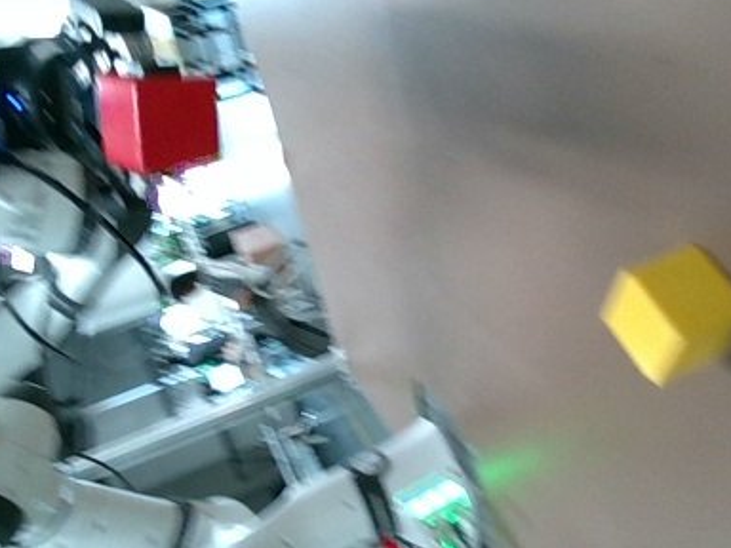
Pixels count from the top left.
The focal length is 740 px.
camera proximity the point at (x=718, y=99) vs the point at (x=372, y=78): The point at (x=718, y=99)
depth at the point at (x=358, y=280): 1.213 meters
far object the point at (x=360, y=97) vs the point at (x=638, y=77): The point at (x=360, y=97)
the point at (x=655, y=389) vs the point at (x=364, y=214) nearer: The point at (x=655, y=389)
